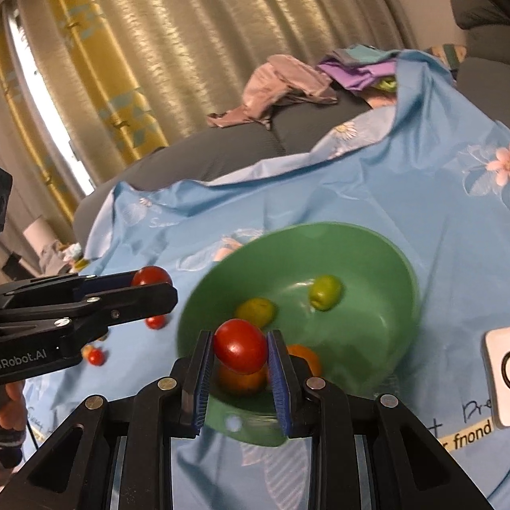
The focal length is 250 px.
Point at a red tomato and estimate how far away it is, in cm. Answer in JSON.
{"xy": [240, 345], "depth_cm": 10.7}
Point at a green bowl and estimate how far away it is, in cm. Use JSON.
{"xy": [360, 339], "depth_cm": 20.6}
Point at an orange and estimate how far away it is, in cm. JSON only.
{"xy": [304, 350], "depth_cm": 19.1}
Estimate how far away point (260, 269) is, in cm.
28.2
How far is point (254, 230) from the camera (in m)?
0.429
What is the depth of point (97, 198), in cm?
71.4
